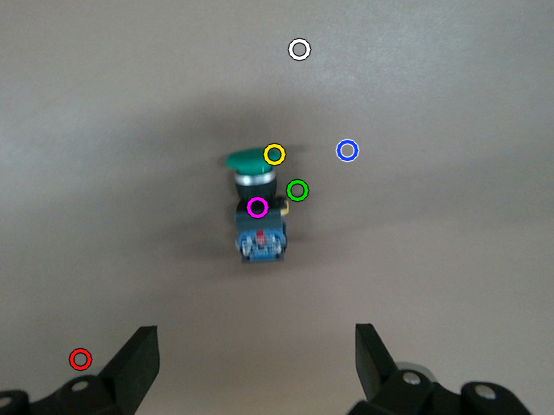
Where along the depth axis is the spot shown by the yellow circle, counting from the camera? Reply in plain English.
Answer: Around 24.0 centimetres.
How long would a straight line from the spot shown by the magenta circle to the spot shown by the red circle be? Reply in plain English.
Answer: That's roughly 25.1 centimetres.
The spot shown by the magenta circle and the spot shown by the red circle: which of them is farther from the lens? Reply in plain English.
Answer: That would be the spot shown by the red circle.
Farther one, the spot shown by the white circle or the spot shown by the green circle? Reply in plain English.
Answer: It would be the spot shown by the green circle.
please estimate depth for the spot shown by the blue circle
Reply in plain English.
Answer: About 24.7 centimetres from the camera.
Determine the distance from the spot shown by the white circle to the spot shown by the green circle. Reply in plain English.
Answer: About 10.0 centimetres apart.
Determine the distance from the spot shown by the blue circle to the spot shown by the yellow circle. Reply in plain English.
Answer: They're about 5.5 centimetres apart.
